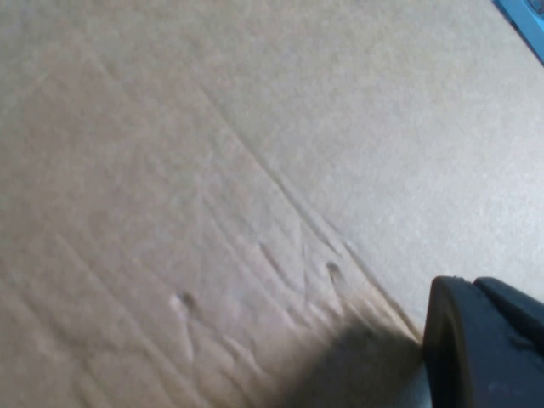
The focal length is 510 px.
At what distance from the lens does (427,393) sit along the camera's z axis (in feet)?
0.358

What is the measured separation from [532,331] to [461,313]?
1.2cm

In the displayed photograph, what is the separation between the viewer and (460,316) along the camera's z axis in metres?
0.094

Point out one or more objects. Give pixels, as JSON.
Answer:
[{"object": "cardboard", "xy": [212, 169]}]

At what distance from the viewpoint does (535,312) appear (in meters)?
0.096

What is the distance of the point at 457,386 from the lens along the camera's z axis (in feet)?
0.250

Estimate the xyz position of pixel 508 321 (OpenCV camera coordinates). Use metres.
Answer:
(0.044, 0.020, 0.094)

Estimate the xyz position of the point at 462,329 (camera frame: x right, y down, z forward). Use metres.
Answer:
(0.034, 0.020, 0.090)

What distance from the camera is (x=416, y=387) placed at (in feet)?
0.369

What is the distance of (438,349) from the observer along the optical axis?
10.1 centimetres

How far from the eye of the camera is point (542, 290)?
0.149 metres

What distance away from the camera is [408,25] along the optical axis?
16.3 centimetres

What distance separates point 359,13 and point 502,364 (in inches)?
4.32

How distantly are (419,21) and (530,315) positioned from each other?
10.8 cm

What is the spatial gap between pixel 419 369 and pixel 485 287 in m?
0.024
